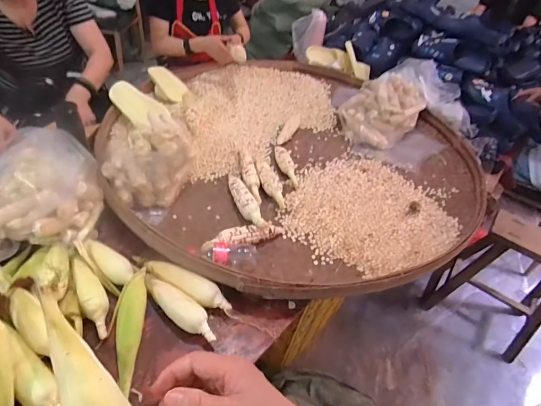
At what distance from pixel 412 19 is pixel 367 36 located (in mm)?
311

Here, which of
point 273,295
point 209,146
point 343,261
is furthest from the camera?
point 209,146

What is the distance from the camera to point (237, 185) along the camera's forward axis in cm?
103.1

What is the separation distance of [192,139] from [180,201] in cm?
28.5

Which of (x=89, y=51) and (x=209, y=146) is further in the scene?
(x=89, y=51)

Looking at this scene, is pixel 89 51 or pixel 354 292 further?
pixel 89 51

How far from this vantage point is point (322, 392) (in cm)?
110.5

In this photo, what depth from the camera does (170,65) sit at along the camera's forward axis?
159.1 cm

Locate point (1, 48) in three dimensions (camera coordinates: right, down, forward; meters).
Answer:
(-0.913, -0.525, 1.154)

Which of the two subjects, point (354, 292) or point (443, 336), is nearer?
point (354, 292)

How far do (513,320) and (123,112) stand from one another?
186.7 centimetres

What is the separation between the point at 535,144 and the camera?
1818 millimetres

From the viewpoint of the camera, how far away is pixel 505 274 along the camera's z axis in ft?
6.510

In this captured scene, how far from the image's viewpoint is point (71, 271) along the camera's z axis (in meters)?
0.760

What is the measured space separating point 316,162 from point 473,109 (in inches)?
32.15

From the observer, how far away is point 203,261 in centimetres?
79.0

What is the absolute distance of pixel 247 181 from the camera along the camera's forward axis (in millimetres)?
1064

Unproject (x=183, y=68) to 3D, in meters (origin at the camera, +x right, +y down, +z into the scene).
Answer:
(-0.387, -0.595, 1.565)

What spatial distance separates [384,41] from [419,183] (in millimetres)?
1024

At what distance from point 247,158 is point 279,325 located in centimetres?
54.8

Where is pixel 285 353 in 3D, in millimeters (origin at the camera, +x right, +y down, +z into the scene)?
(49, 507, 1215)

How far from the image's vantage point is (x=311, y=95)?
162.5cm

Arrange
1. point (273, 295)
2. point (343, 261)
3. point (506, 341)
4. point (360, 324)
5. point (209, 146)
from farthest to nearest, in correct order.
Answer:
1. point (506, 341)
2. point (360, 324)
3. point (209, 146)
4. point (343, 261)
5. point (273, 295)
